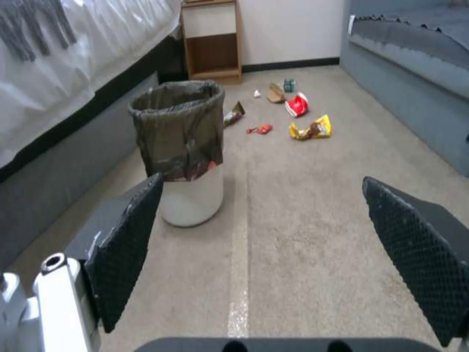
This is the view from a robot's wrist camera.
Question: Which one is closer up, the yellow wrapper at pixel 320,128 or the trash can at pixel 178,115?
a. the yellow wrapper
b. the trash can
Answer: b

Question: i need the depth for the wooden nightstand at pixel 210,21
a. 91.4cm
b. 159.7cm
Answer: b

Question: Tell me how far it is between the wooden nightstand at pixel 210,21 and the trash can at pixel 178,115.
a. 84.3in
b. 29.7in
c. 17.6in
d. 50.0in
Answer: d

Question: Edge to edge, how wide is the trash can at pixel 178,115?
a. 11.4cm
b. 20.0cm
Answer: b

